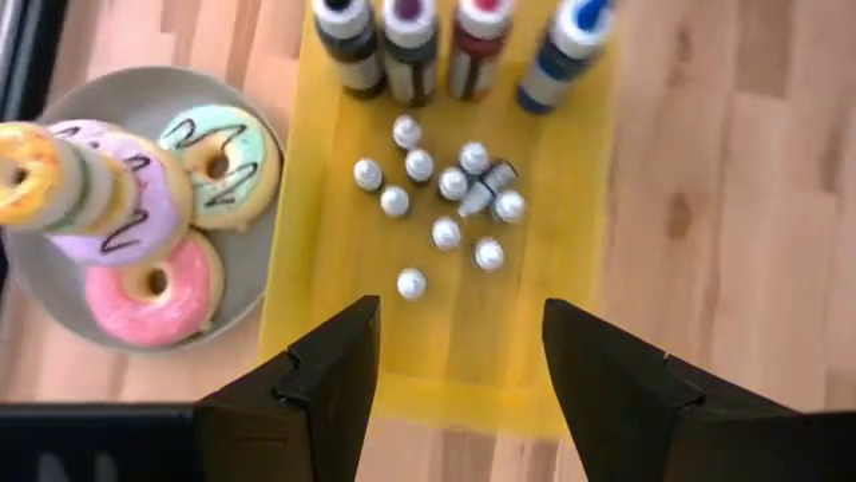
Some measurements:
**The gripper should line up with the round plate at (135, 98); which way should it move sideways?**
left

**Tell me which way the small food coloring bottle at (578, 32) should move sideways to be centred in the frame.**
left

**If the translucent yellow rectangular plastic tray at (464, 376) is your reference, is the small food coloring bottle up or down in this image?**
up

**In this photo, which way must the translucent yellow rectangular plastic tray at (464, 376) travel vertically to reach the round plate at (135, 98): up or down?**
up

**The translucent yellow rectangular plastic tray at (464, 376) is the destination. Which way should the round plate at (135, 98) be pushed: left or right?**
right

